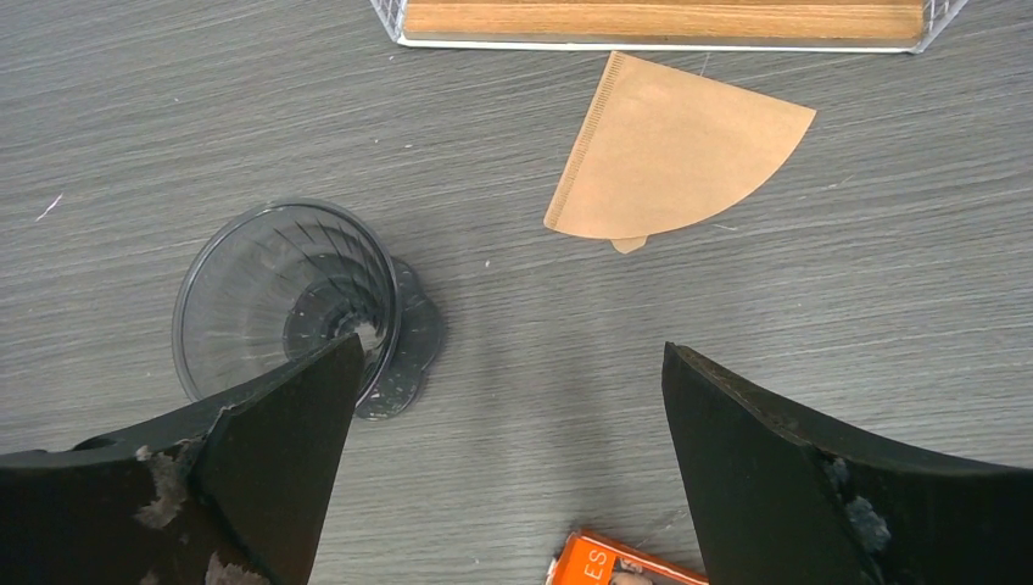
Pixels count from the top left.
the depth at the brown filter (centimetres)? 29.3 cm
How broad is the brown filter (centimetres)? 9.9 cm
